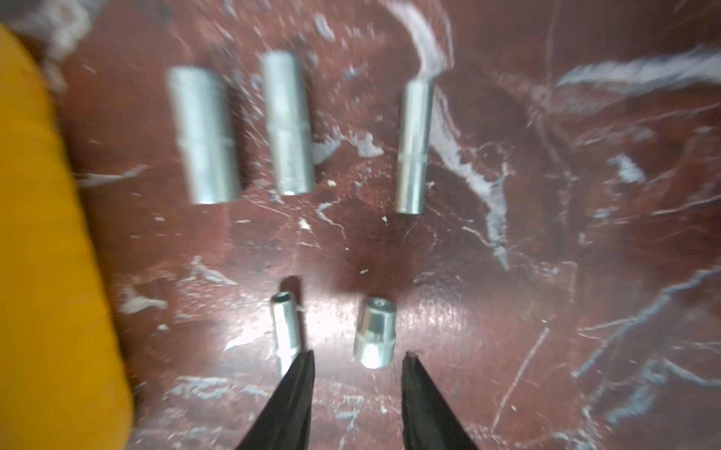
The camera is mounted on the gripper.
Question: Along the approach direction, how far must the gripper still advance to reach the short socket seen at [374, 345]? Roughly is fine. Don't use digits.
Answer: two centimetres

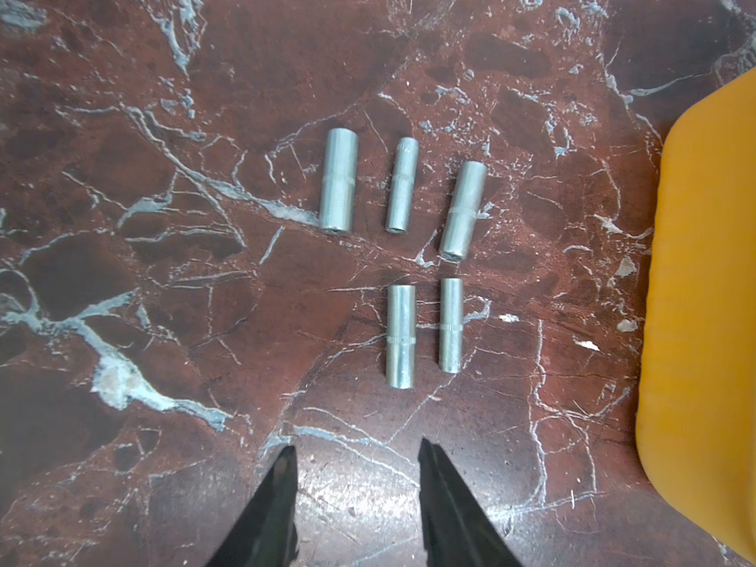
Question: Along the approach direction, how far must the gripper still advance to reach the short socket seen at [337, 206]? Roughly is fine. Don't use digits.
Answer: nine centimetres

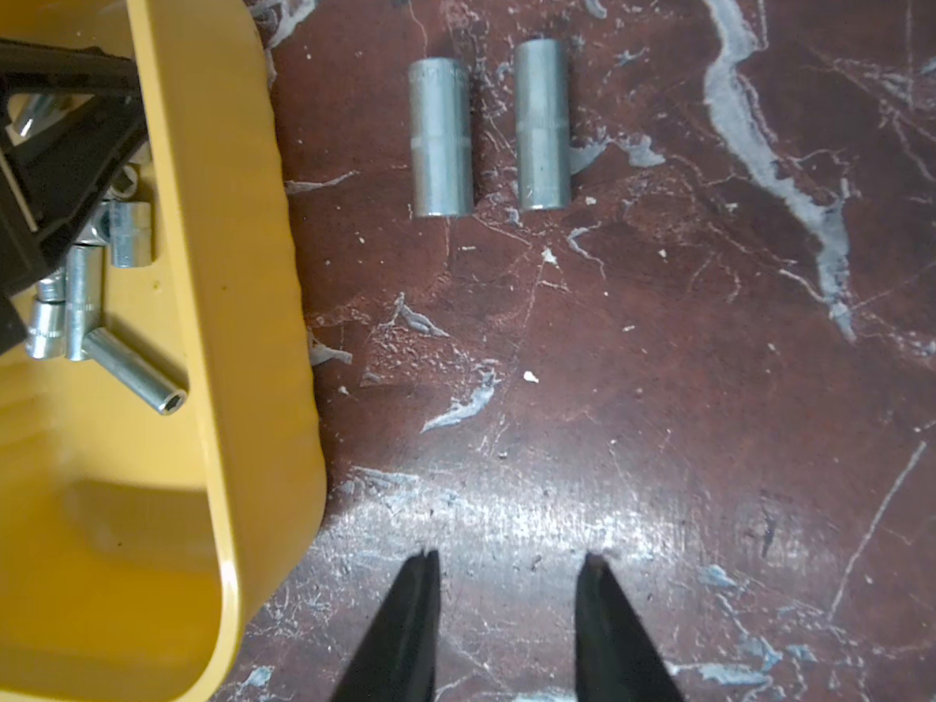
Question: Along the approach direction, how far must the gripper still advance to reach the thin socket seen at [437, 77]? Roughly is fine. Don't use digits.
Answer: eleven centimetres

